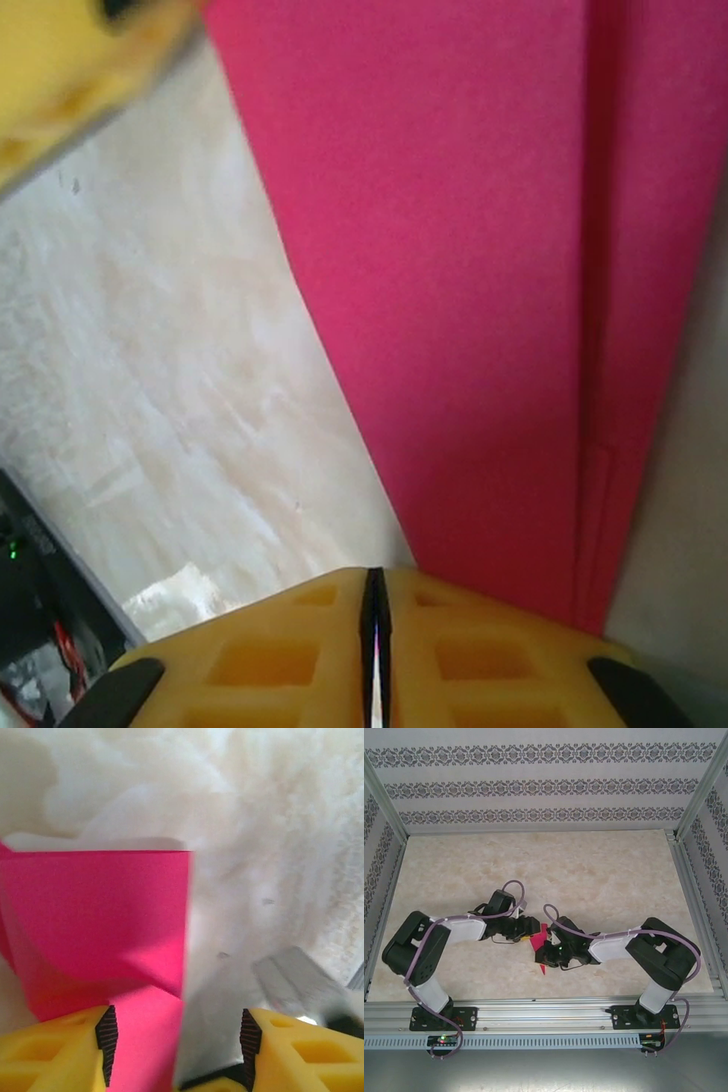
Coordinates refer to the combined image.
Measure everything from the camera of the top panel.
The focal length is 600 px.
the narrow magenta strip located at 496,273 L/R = right
